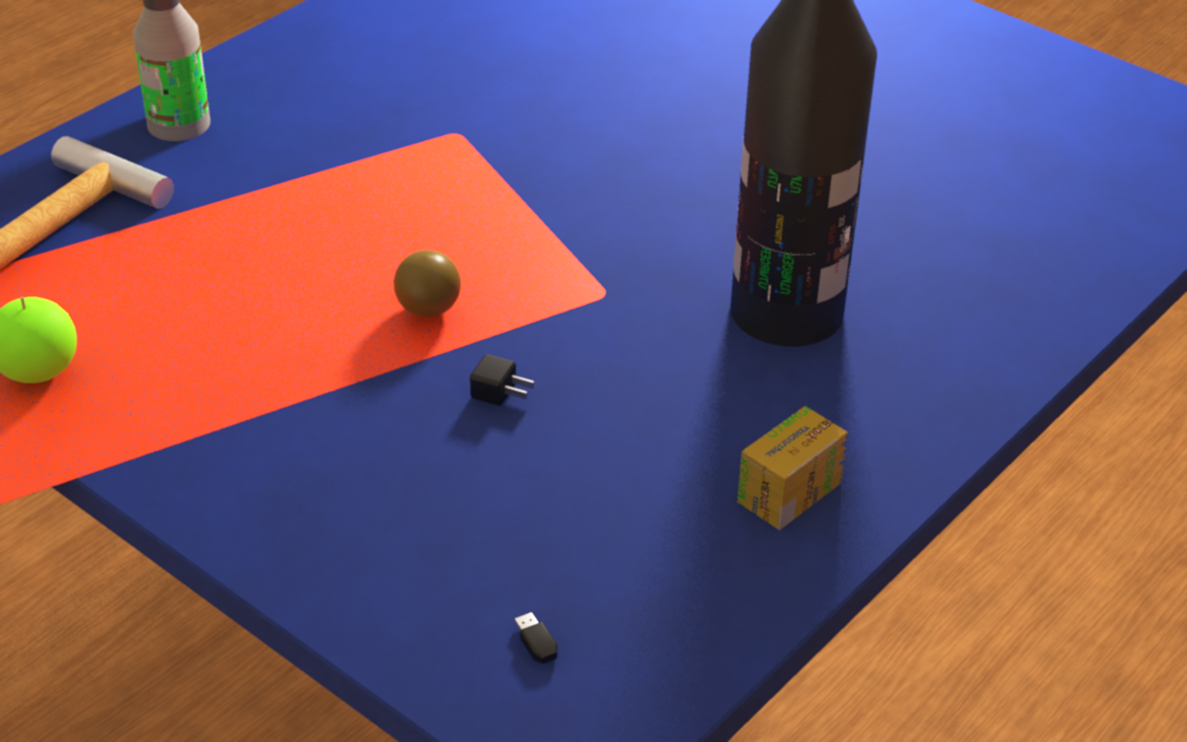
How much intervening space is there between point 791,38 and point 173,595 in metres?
1.501

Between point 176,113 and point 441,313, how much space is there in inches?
13.48

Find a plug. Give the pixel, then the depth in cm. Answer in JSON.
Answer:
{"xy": [537, 639], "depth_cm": 122.7}

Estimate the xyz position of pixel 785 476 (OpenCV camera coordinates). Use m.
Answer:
(0.128, 0.070, 1.288)

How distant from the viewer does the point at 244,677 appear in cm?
244.3

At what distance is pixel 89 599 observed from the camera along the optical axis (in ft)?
8.334

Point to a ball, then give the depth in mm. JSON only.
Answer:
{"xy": [427, 283], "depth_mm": 1453}

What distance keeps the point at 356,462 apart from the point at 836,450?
33.5cm

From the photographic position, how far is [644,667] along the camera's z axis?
1224 millimetres

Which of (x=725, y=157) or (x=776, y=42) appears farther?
(x=725, y=157)

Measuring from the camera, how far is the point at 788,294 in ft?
4.714

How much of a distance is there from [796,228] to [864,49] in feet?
0.465

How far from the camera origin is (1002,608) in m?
2.554

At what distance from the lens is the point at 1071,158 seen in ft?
5.478

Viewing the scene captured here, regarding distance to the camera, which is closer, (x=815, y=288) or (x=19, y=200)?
(x=815, y=288)

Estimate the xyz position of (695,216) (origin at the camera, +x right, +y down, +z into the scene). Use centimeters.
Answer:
(8.4, -12.7, 159.5)

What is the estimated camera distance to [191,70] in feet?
5.358

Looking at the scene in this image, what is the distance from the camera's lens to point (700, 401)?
1419mm

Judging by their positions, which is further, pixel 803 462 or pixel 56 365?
pixel 56 365
